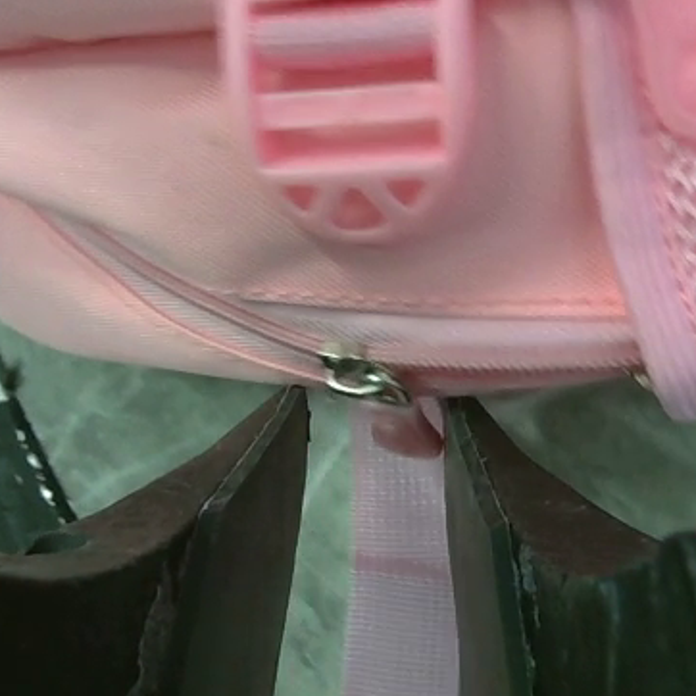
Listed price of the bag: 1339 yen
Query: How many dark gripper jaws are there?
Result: There are two dark gripper jaws.
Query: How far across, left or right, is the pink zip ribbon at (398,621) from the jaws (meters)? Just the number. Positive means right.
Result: +0.005
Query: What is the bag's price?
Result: The bag is priced at 1339 yen.
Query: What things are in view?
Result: Pink bag, plastic buckle, zipper, pale strap, mesh, gripper jaws, green surface
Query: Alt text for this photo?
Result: A dark gripper reaches for the zipper pull on a pink bag above a green surface.
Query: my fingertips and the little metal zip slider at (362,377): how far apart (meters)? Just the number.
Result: 0.026
